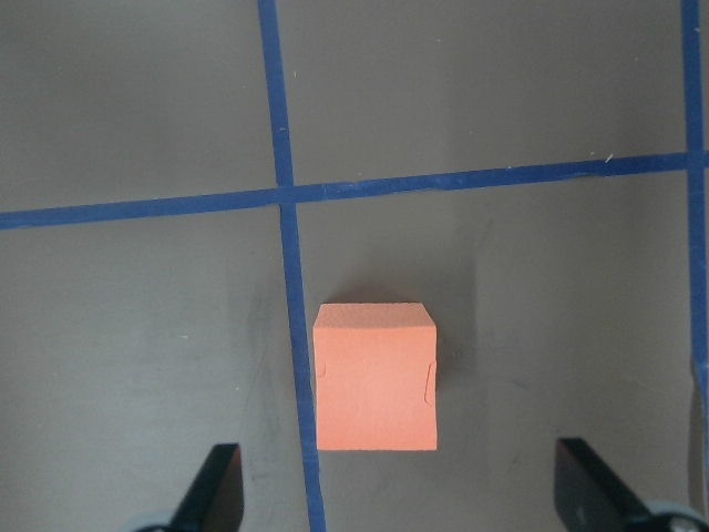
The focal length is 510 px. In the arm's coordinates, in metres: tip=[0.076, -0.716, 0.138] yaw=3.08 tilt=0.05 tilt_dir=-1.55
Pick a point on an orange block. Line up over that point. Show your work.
Orange block: pixel (374, 348)
Where the gripper would land: (384, 378)
Gap right in the image ≈ -0.005 m
Gap up in the image ≈ 0.015 m
Image right, in the arm's axes = (cos(yaw), sin(yaw)) = (cos(3.08), sin(3.08)) = (-0.998, 0.062)
Image up, in the arm's axes = (-sin(yaw), cos(yaw)) = (-0.062, -0.998)
Move = gap right × image right + gap up × image up = -0.005 × (-0.998, 0.062) + 0.015 × (-0.062, -0.998) = (0.004, -0.015) m
New position = tip + move = (0.076, -0.716) + (0.004, -0.015) = (0.080, -0.731) m
Length of the move = √(0.004² + (-0.015)²) = 0.016 m
Lined up to begin with (within 0.02 m)? 0.016 < 0.02, so yes
